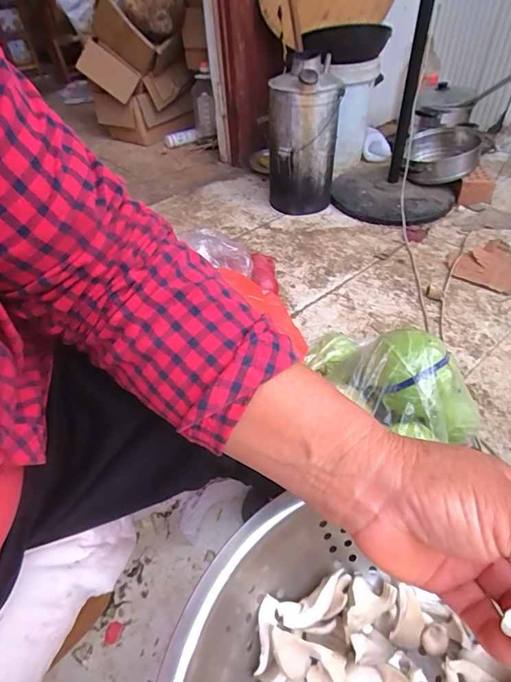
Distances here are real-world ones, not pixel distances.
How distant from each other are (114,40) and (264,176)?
772 mm

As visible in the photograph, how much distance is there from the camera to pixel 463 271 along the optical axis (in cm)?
107.2

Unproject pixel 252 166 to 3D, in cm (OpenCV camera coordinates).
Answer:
(-1.2, -65.4, 150.6)

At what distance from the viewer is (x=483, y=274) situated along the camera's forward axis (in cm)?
105.5

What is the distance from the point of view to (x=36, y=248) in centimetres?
20.8

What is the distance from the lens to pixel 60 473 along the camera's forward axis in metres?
0.34

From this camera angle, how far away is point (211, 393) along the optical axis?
22.8cm

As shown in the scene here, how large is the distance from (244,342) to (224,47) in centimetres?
138.5

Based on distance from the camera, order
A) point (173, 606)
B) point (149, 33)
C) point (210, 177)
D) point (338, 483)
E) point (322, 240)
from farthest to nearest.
1. point (210, 177)
2. point (149, 33)
3. point (322, 240)
4. point (173, 606)
5. point (338, 483)

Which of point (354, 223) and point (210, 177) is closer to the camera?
point (354, 223)

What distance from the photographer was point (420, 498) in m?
0.19

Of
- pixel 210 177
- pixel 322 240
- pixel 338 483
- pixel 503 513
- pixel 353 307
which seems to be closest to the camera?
pixel 503 513

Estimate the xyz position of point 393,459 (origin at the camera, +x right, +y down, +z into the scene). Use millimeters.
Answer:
(69, 59, 202)

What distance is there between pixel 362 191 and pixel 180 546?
1183 mm

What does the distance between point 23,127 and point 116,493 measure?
0.31 metres

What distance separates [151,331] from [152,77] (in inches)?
67.54

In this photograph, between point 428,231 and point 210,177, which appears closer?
point 428,231

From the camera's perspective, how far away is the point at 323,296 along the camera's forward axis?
1.07 m

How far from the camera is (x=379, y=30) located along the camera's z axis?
1.07 m

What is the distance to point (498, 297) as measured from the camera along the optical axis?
1008 millimetres

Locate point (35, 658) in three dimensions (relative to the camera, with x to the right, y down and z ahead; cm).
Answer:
(-20.8, 30.0, 38.1)

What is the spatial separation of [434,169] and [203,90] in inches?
37.34

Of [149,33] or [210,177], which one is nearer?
[149,33]
